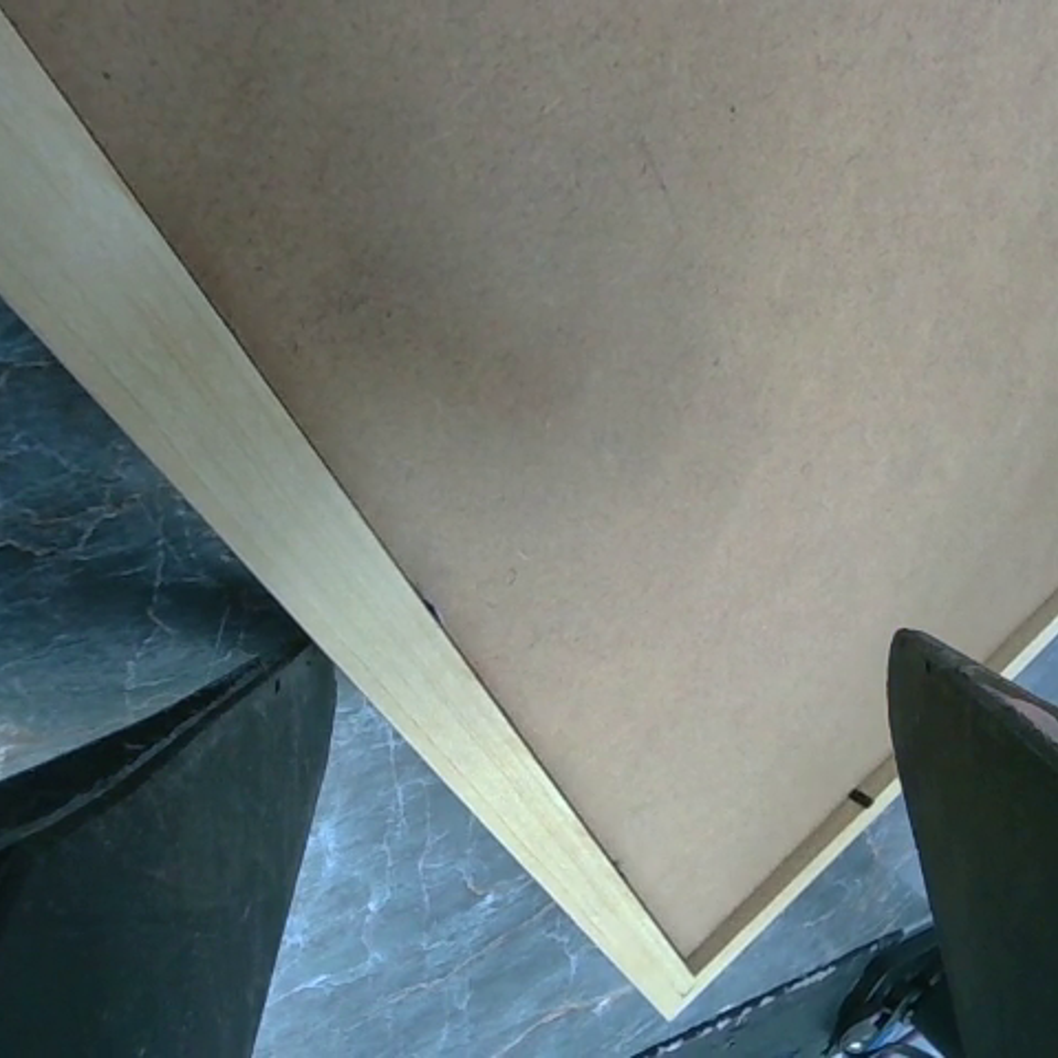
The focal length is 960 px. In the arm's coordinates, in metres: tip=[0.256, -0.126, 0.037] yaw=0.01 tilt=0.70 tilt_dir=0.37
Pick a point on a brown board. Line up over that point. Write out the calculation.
Brown board: pixel (737, 298)
Where the gripper would land: (523, 577)
Error right in the picture: about 0.045 m
Error up in the picture: about 0.039 m
Picture right, in the arm's axes = (cos(yaw), sin(yaw)) = (cos(0.01), sin(0.01)) = (1.000, 0.010)
Picture up, in the arm's axes = (-sin(yaw), cos(yaw)) = (-0.010, 1.000)
Move = error right * picture right + error up * picture up = 0.045 * (1.000, 0.010) + 0.039 * (-0.010, 1.000) = (0.045, 0.039) m
New position = tip + move = (0.256, -0.126) + (0.045, 0.039) = (0.301, -0.087) m
Length of the move = sqrt(0.045^2 + 0.039^2) = 0.060 m
Already lined up (within 0.02 m)? 0.060 >= 0.02, so no
